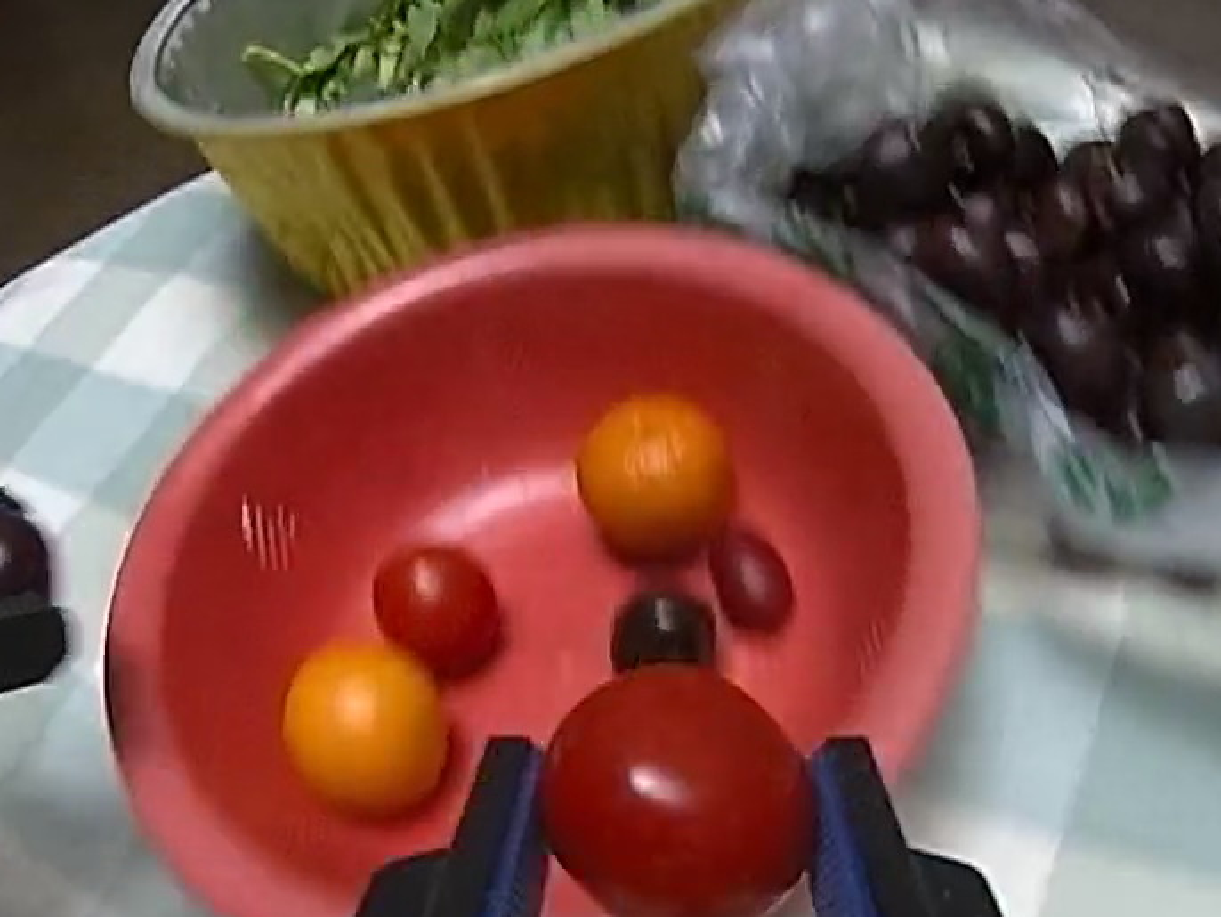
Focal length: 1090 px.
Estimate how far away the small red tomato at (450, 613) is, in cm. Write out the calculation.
Actual size ≈ 3.5 cm
Edge pixels: (385, 563), (498, 650)
Apparent size = √((498 - 385)² + (650 - 563)²) = 143 px
Distance = focal length · actual size / apparent size = 1090 · 3.5 / 143 = 26.7 cm
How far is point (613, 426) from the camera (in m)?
0.278
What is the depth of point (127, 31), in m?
1.932
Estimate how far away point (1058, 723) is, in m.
0.242
